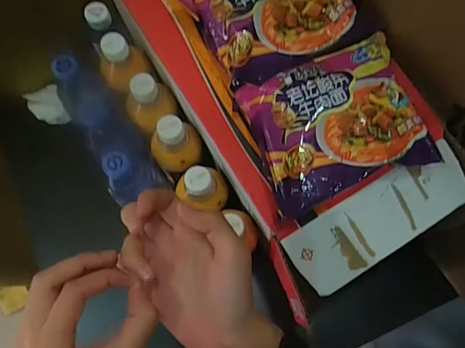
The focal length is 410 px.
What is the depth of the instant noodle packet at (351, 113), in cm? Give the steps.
Edges: (272, 180), (435, 116)
Real size ≈ 17.0 cm
Apparent size = √((435 - 272)² + (180 - 116)²) = 175 px
Depth = focal length · real size / apparent size = 410 · 17.0 / 175 = 39.8 cm
